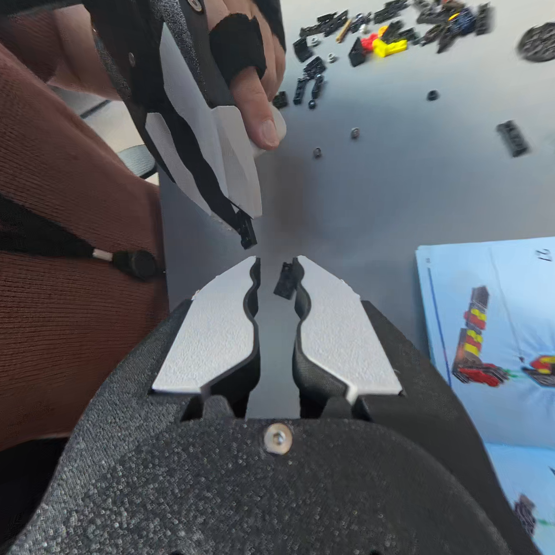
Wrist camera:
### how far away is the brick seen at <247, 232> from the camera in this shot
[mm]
142

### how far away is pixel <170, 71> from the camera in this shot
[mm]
113

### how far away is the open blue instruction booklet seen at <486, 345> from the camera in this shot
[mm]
150

